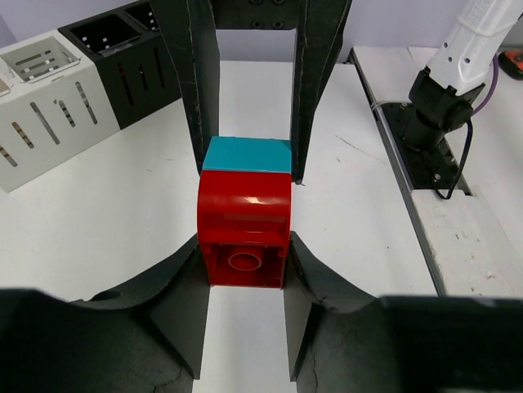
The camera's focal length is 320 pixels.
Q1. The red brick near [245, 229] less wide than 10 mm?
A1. No

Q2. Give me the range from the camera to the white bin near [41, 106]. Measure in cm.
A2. 41.6 cm

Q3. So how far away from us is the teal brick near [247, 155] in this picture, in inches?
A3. 4.6 in

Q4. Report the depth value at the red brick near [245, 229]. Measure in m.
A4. 0.114 m

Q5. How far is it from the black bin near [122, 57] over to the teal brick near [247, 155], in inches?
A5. 17.0 in

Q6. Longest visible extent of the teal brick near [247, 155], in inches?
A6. 1.2 in

